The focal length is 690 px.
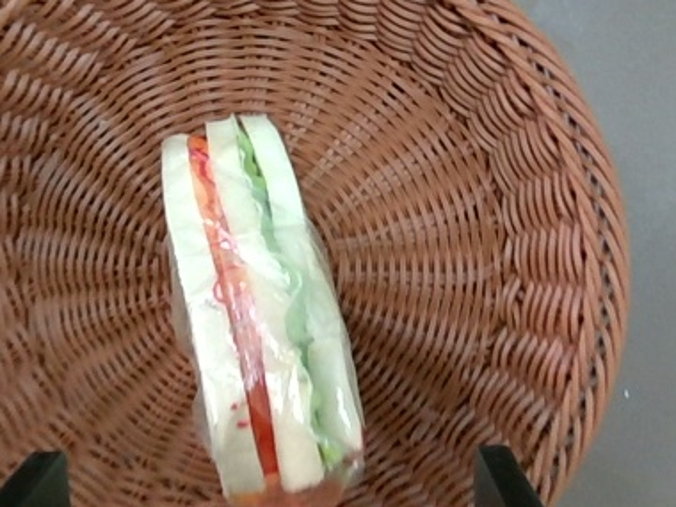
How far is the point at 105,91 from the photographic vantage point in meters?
0.30

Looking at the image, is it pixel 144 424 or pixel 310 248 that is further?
pixel 144 424

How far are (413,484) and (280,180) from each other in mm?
147

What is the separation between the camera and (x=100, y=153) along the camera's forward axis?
12.02 inches

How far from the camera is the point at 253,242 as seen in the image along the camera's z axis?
0.782 ft

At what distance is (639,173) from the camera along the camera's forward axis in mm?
308

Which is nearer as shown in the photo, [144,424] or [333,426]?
[333,426]

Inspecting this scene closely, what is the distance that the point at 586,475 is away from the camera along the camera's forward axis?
32.8 centimetres

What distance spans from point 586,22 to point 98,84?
219mm

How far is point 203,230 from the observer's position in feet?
0.79

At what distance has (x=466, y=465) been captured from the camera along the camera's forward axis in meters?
0.29

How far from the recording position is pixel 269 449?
0.20 metres

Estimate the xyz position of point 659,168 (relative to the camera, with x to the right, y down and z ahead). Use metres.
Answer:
(0.142, -0.038, 0.307)

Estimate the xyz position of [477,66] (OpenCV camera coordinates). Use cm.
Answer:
(5.4, -7.3, 26.7)

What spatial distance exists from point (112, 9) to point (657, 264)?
261 millimetres

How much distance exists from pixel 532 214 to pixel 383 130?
0.234 ft

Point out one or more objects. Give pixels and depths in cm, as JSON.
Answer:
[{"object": "reddish-brown wicker basket", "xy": [491, 125], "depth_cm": 28.2}]

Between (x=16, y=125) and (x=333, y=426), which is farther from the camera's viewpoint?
(x=16, y=125)
